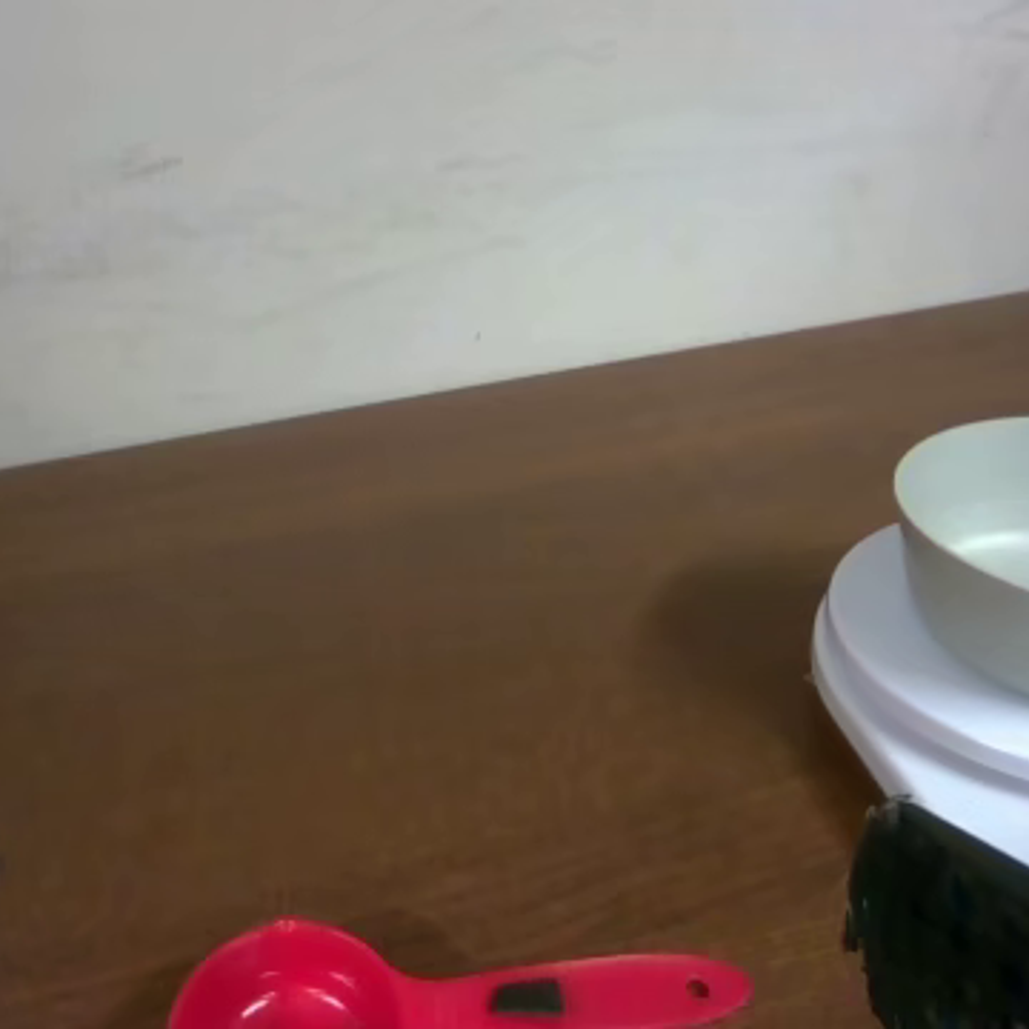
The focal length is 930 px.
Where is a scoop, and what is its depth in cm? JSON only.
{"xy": [298, 976], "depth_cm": 25.1}
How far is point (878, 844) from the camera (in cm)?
9.6
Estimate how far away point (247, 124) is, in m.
0.542
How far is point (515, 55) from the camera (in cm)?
54.8
